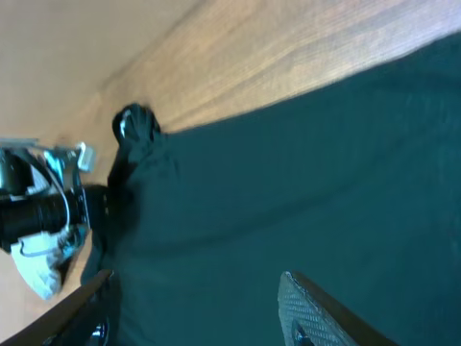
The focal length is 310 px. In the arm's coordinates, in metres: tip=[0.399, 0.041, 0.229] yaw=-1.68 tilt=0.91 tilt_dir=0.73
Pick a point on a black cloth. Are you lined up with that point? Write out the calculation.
Black cloth: pixel (341, 186)
Where the gripper would land if it went straight down: (393, 239)
Offset right in the picture ≈ -0.041 m
Offset up in the picture ≈ 0.048 m
Picture right, in the arm's axes = (cos(yaw), sin(yaw)) = (cos(-1.68), sin(-1.68)) = (-0.109, -0.994)
Picture up, in the arm's axes = (-sin(yaw), cos(yaw)) = (0.994, -0.109)
Move = offset right × picture right + offset up × picture up = -0.041 × (-0.109, -0.994) + 0.048 × (0.994, -0.109) = (0.052, 0.036) m
Target = tip + move = (0.399, 0.041) + (0.052, 0.036) = (0.451, 0.077) m
Distance to move = √(0.052² + 0.036²) = 0.063 m
Lined up (within 0.02 m)? 0.063 ≥ 0.02, so no
